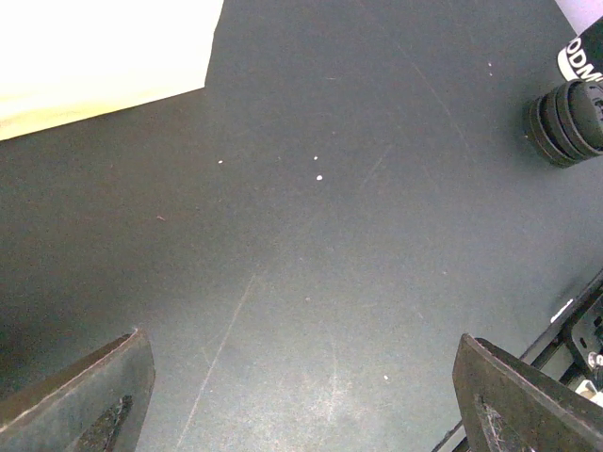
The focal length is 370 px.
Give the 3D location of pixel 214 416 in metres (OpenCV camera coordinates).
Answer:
(-0.055, 0.116, 0.227)

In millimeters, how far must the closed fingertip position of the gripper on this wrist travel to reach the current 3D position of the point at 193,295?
163

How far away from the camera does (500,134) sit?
0.402 meters

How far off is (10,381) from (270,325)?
0.148m

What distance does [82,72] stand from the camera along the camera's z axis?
0.660 feet

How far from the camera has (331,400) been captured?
0.842 feet

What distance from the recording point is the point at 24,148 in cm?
22.7

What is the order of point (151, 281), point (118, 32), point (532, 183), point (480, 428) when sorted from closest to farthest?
point (480, 428) < point (118, 32) < point (151, 281) < point (532, 183)

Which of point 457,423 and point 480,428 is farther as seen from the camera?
point 457,423

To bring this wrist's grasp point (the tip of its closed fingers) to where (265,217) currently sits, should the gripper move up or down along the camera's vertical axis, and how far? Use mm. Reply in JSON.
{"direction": "up", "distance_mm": 42}

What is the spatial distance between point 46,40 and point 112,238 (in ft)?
0.370

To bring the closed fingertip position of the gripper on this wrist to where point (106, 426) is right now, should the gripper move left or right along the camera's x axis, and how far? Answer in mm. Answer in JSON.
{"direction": "left", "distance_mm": 43}

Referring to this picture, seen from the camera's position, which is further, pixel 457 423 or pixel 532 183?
pixel 532 183

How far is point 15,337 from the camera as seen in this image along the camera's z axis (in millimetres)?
201

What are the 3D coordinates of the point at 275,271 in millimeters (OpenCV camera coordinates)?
(-19, 31, 266)

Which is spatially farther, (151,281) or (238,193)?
(238,193)

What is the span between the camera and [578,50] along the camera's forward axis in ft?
1.509

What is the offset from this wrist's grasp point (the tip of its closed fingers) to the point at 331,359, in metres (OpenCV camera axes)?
(0.020, 0.061, 0.169)

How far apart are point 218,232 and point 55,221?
9.9 cm

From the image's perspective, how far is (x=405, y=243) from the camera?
31.6 cm

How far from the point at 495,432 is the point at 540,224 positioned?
1.233 ft

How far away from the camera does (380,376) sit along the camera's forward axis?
0.275m

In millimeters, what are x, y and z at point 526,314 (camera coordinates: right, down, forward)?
(212, 82, 346)

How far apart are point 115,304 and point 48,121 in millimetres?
122

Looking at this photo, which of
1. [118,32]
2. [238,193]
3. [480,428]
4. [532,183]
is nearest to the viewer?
[480,428]

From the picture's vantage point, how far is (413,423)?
0.902 ft

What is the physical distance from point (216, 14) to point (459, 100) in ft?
0.917
